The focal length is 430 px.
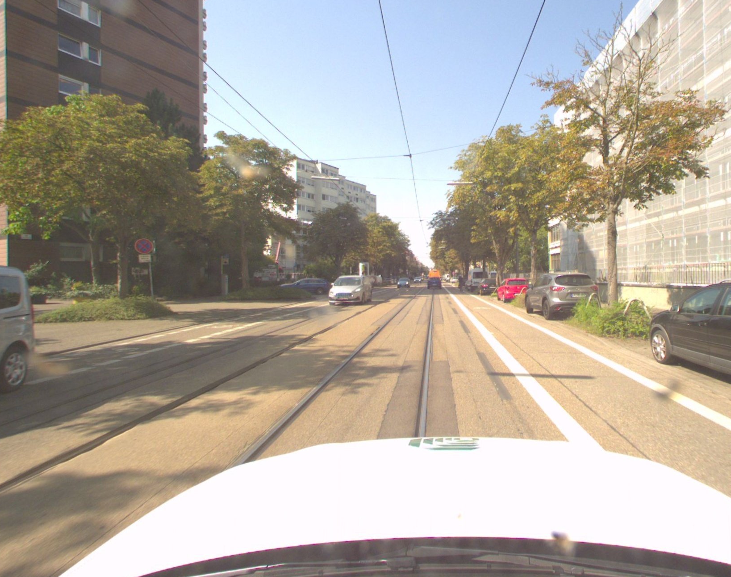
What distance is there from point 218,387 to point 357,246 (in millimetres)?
51254

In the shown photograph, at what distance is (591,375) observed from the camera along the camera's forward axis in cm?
608

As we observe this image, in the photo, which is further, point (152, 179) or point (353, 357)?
point (152, 179)

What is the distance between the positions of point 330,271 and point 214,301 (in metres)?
38.5

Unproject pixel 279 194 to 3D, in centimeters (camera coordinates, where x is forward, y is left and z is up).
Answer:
(2931, 527, 603)

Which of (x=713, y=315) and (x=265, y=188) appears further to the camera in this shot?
(x=265, y=188)

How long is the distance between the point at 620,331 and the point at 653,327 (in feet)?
5.88

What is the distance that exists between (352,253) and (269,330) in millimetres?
46715

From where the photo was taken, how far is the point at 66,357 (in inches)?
403

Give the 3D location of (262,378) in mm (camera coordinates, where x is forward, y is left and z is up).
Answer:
(6886, 1462, -1315)

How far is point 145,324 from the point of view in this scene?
1638cm

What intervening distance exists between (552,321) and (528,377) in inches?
329

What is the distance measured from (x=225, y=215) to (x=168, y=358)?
22.5 meters

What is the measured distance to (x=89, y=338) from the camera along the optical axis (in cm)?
1322

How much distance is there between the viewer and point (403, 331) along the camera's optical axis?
39.7 feet

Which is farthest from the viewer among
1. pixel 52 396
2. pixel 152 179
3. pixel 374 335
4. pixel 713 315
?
pixel 152 179

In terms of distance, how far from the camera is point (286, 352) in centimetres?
913

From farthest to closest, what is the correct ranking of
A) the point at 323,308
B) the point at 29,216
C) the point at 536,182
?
the point at 29,216 → the point at 323,308 → the point at 536,182

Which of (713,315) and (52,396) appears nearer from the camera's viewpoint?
(713,315)

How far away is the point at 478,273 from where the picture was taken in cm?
4387

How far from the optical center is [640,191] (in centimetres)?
1200

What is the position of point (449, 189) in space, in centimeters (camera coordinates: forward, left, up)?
(2902, -595, 674)

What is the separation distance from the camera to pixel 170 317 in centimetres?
1881
